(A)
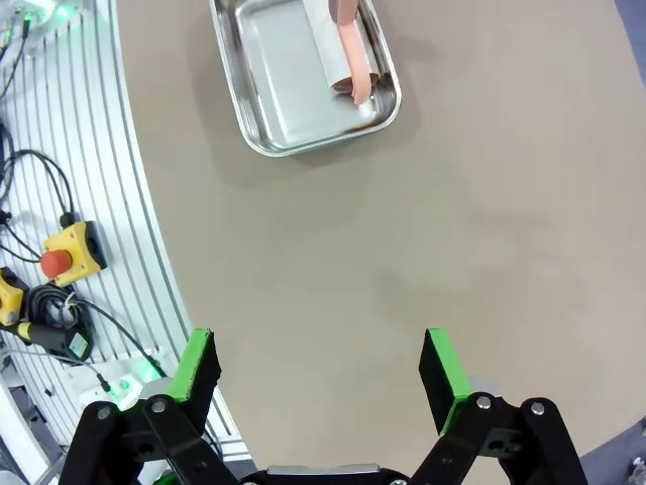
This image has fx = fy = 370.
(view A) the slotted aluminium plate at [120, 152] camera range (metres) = 0.47
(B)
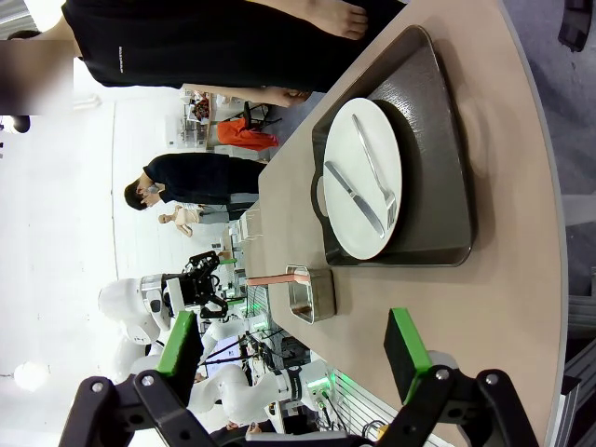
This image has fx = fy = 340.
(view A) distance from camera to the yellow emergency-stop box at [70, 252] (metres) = 0.44
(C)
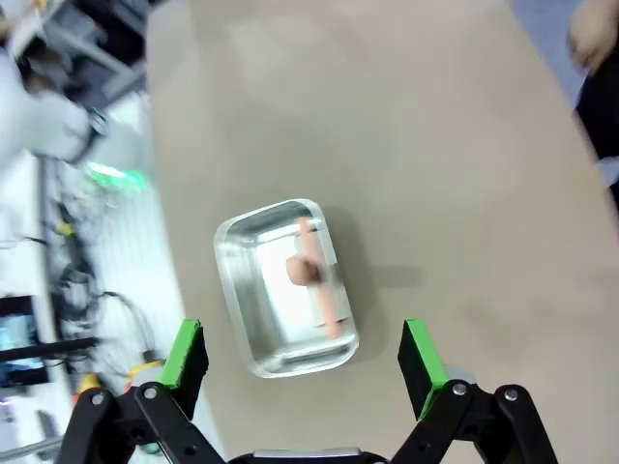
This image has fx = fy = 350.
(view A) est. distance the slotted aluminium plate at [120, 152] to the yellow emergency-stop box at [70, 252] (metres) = 0.17
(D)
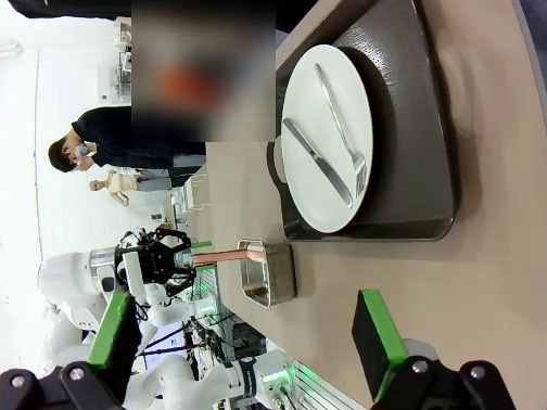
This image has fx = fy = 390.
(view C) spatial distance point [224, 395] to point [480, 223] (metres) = 0.39
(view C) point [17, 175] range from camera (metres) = 0.86
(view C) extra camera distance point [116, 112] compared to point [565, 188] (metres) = 0.39
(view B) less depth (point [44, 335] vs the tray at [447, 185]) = tray at [447, 185]
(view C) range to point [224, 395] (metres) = 0.44
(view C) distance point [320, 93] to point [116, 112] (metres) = 0.57
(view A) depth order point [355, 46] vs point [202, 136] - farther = point [202, 136]
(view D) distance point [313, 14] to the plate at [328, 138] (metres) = 0.20
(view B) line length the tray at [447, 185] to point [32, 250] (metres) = 4.83
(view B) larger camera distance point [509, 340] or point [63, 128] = point [63, 128]
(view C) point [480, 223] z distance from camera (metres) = 0.36
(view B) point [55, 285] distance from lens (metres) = 3.55
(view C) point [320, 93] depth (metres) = 0.43
